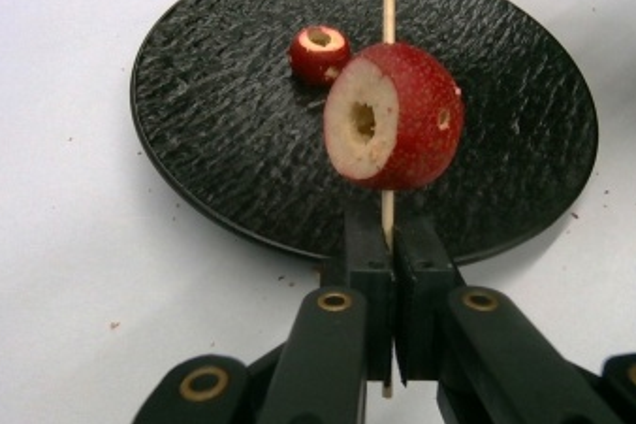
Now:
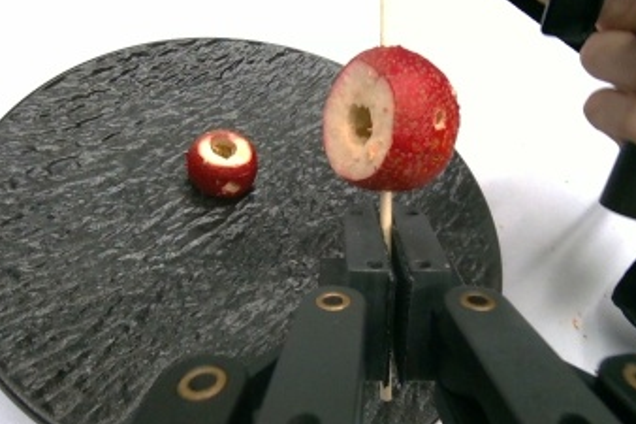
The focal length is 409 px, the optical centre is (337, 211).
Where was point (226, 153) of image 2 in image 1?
[323, 42]
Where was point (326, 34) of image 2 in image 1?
out of view
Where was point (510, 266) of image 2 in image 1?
[601, 114]
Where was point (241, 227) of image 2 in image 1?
hidden
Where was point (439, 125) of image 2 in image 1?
moved
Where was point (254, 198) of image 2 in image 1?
hidden
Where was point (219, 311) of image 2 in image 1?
hidden
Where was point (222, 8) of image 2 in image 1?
out of view
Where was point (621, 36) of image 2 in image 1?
out of view
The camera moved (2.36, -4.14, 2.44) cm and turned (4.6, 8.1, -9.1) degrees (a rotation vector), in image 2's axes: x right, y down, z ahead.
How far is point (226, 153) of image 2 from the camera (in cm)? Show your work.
Same point in image 1: (323, 42)
Lens distortion: small
Corrected for the turn = (323, 42) rotated by (-4.6, -8.1, 9.1) degrees = (290, 73)
Disparity in y = 73 - 153 = -80 px
Pixels from centre = 73 - 211 = -138 px
Depth = (focal length · move down - pixels from centre · move ahead) / disparity = (409 · (-4.14) - (-138) · 2.44) / (-80) = (-1693.26 - (-336.72)) / (-80) = -1356.54 / (-80) = 17.0 cm
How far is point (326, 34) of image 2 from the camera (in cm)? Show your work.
Same point in image 1: out of view, so can't triangulate
Depth ≈ 29.9 cm
